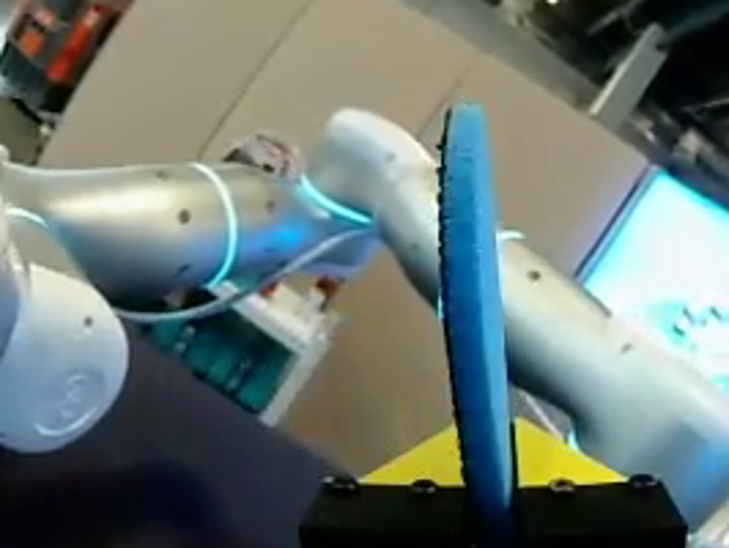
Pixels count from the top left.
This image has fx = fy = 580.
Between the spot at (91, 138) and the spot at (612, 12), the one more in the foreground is the spot at (91, 138).
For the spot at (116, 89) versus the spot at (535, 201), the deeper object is the spot at (116, 89).
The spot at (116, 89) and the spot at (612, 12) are 609 centimetres apart.
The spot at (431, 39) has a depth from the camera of 218 centimetres.
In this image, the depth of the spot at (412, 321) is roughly 221 centimetres.
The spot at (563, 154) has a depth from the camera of 207 centimetres.
